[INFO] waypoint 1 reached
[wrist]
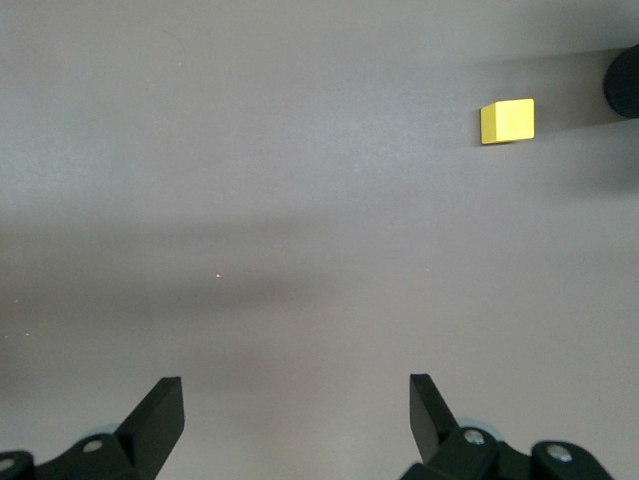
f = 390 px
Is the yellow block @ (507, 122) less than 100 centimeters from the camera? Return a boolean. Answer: True
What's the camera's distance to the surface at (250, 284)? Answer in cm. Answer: Approx. 58.1 centimeters.
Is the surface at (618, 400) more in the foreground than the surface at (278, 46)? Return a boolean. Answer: False
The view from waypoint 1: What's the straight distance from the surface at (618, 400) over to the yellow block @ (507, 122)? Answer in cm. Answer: Approx. 48.3 centimeters.
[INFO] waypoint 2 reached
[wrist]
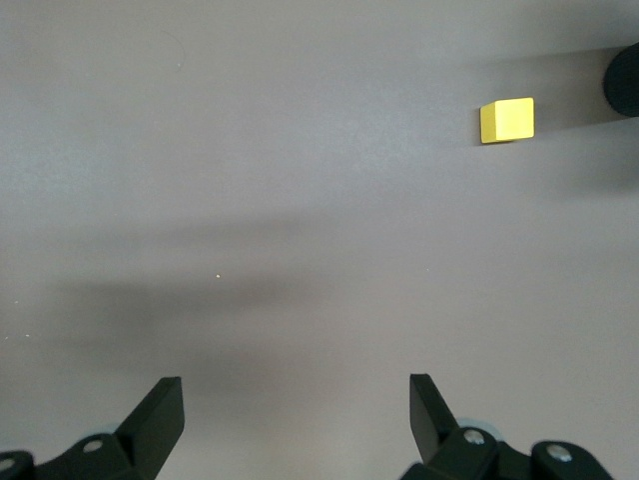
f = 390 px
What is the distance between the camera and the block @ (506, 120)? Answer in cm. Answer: Approx. 49.3 centimeters.
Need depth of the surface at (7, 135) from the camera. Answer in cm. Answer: Approx. 54.5 centimeters.
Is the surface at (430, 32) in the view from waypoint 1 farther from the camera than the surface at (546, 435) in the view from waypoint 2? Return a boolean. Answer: False
